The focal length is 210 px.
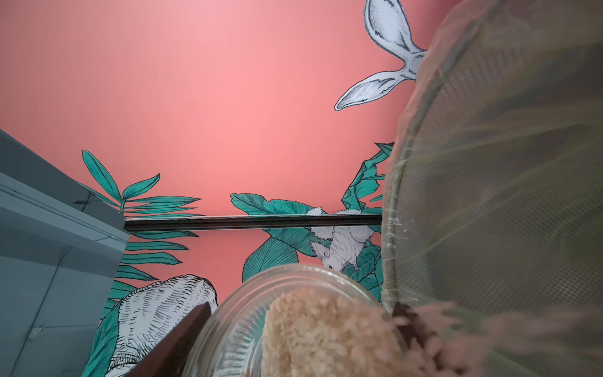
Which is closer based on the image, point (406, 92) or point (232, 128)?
point (406, 92)

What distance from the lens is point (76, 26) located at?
27.4cm

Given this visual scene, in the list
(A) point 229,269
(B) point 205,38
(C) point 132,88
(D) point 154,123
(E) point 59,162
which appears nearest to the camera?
(B) point 205,38

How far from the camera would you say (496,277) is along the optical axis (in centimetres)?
17.1

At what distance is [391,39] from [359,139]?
181mm

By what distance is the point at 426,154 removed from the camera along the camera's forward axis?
0.494 ft

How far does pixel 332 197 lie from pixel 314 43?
1.375ft

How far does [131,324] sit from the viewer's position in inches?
24.22

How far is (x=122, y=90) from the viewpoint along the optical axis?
0.35 m

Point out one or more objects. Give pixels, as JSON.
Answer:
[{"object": "bin", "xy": [489, 195]}]

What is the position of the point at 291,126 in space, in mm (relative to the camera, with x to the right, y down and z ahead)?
(-14, -122, 409)

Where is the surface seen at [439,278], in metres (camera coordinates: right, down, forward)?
(0.118, 0.066, 0.175)

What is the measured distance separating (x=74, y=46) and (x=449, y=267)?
20.40 inches

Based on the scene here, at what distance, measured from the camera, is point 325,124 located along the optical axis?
40.6cm

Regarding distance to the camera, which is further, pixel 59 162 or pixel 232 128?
pixel 59 162

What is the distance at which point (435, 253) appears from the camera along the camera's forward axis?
6.99 inches

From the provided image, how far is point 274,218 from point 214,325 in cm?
67.1

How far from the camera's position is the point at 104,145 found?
45.0 centimetres
